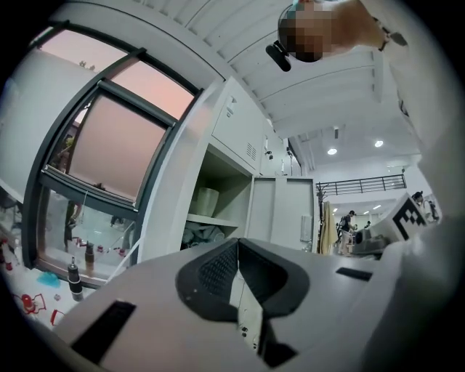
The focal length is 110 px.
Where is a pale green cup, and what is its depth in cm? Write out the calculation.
Location: (207, 201)
Endpoints: (197, 199), (215, 205)
Size in pixels = √((215 - 197)² + (205 - 199)²) = 19 px
Real size ≈ 7.2 cm
Depth = focal length × real size / size in pixels = 110 × 7.2 / 19 = 41.7 cm
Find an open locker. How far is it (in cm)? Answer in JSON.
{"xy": [230, 186], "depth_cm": 57.3}
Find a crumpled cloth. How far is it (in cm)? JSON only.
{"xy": [198, 233], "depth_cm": 47.9}
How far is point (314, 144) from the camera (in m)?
4.527
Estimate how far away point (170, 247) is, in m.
0.201
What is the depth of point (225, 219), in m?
0.515
